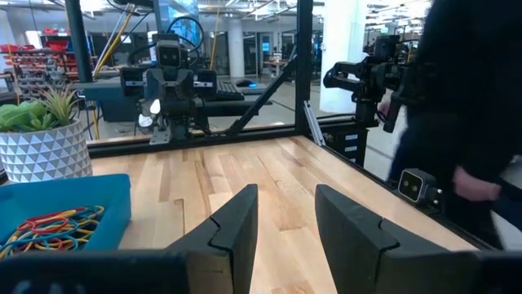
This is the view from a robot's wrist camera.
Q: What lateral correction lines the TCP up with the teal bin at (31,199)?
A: Measured sideways from the fingers, the position of the teal bin at (31,199) is 30.9 cm left.
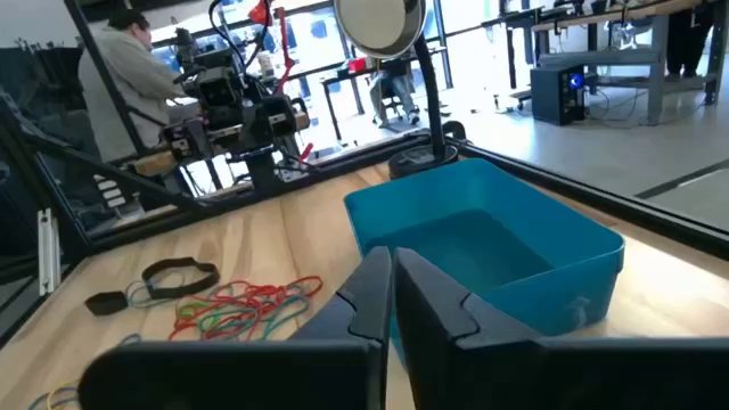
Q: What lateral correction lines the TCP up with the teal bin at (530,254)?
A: Measured sideways from the fingers, the position of the teal bin at (530,254) is 16.1 cm right.
